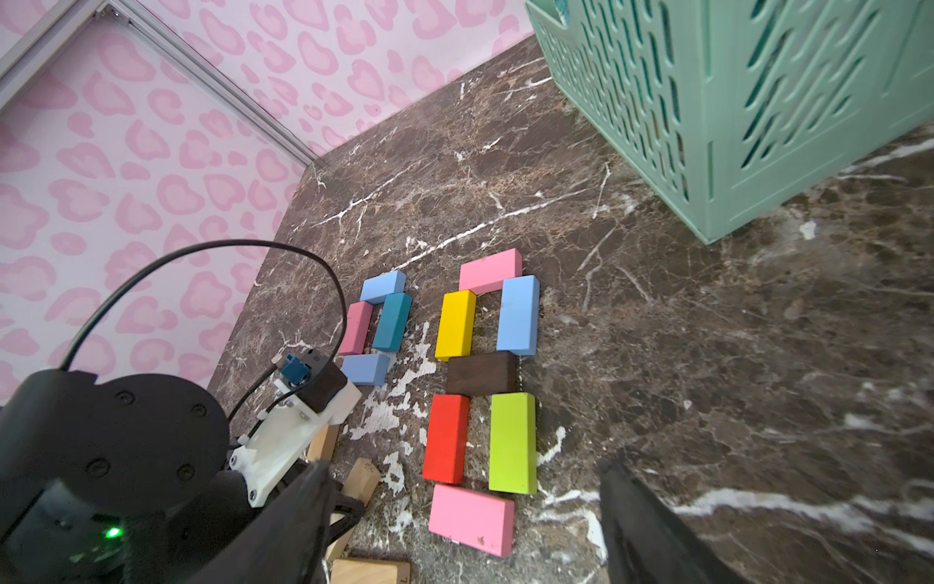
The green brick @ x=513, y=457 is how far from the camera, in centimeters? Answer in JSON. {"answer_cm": 22.5}
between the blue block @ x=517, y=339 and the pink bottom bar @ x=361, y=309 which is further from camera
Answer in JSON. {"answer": "pink bottom bar"}
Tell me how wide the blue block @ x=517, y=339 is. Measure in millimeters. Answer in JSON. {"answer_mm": 31}
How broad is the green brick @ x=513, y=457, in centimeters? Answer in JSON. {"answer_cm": 3.2}
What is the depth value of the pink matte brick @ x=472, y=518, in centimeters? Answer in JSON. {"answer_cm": 22.5}
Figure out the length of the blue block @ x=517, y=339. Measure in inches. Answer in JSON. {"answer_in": 2.4}
